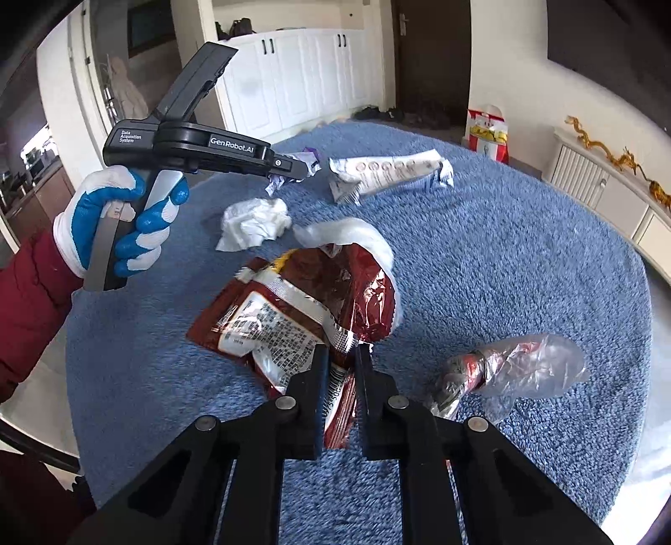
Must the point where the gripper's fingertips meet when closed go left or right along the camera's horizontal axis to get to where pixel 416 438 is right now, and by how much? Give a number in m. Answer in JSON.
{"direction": "right", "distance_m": 0.020}

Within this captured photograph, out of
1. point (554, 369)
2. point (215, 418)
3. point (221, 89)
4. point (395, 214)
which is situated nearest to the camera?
point (215, 418)

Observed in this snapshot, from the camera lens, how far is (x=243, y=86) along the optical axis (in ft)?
4.17

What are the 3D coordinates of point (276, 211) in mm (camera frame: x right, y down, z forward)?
(-57, -65, 218)

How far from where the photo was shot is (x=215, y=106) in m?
1.31

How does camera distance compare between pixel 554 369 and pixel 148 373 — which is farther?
pixel 148 373

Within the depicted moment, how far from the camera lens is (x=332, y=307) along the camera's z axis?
0.425 ft

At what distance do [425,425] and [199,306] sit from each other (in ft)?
0.60

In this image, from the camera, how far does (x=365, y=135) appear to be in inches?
15.13

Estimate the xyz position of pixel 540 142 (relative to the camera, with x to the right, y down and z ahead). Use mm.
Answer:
(1178, -848, 1004)

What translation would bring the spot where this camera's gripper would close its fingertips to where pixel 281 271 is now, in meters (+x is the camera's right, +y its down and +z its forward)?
(-0.035, -0.045, 0.018)

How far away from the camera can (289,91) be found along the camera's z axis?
152.9cm

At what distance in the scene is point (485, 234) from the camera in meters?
0.21

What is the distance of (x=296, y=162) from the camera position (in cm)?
23.2

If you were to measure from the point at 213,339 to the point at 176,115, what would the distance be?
15.2cm

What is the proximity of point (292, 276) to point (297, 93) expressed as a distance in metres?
2.09

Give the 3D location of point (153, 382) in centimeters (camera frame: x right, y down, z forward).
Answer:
(-13.8, 7.1, 14.4)

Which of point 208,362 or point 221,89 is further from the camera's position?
point 221,89

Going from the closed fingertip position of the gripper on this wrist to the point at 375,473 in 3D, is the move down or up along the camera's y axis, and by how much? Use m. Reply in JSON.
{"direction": "down", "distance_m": 0.058}

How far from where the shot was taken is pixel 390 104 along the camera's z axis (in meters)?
2.10

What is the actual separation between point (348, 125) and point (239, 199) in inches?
11.36

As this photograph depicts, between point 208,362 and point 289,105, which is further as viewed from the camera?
point 289,105

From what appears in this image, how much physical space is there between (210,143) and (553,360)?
0.25 metres

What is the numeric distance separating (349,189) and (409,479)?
243 millimetres

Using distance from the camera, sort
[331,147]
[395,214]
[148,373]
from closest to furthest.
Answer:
[148,373], [395,214], [331,147]

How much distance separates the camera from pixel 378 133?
1.264 feet

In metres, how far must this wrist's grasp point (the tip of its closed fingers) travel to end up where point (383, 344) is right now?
0.03
